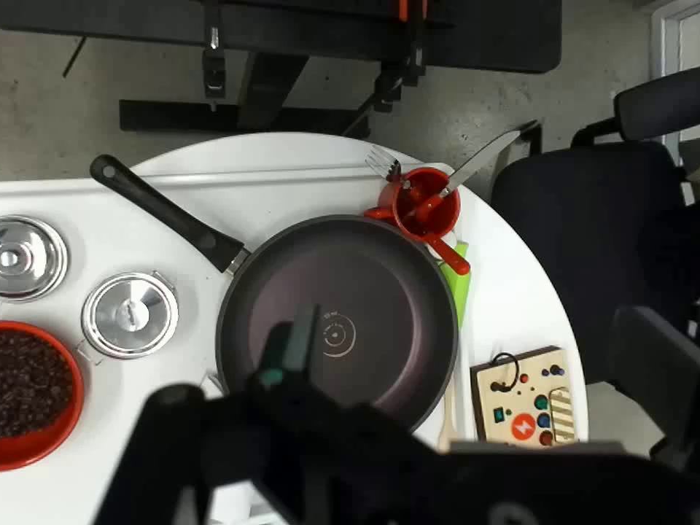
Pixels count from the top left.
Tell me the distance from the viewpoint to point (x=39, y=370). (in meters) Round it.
Roughly 0.64 meters from the viewpoint.

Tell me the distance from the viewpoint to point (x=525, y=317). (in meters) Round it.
Roughly 0.78 meters from the viewpoint.

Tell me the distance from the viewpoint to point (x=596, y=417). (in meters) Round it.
Roughly 1.56 meters from the viewpoint.

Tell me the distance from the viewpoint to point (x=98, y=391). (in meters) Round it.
Roughly 0.66 meters from the viewpoint.

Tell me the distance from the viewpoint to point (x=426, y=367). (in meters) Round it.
Roughly 0.70 meters from the viewpoint.

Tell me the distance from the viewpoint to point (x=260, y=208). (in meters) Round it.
Roughly 0.70 meters from the viewpoint.

